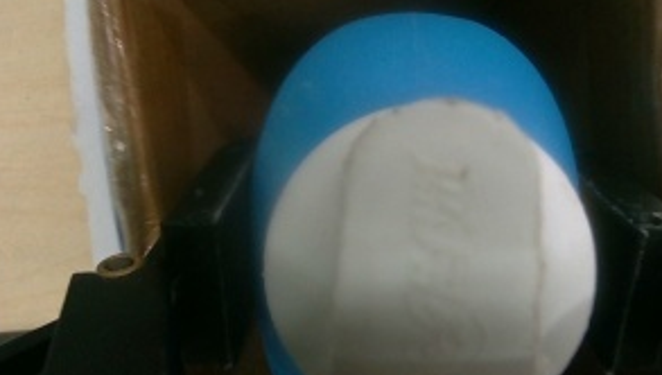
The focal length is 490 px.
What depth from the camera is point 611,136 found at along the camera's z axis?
83 mm

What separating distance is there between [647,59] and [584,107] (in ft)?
0.043

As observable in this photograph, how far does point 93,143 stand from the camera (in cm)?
27.8

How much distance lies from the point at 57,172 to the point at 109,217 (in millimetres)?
40

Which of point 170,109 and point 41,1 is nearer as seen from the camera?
point 170,109

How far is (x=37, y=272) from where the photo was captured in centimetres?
29.2

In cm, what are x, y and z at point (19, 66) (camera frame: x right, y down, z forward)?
(-17.8, -7.0, 28.3)

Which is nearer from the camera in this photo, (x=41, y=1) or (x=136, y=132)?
(x=136, y=132)

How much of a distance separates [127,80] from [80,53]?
0.708 feet

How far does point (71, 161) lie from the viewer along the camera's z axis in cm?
28.2

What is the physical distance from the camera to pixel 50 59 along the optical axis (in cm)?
27.9

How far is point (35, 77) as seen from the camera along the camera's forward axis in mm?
282

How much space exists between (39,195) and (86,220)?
33mm

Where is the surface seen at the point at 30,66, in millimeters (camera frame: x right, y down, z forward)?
(-171, -69, 282)

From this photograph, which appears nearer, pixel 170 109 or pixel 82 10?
pixel 170 109

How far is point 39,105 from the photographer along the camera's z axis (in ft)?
0.928

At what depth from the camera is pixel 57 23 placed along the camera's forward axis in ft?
0.906
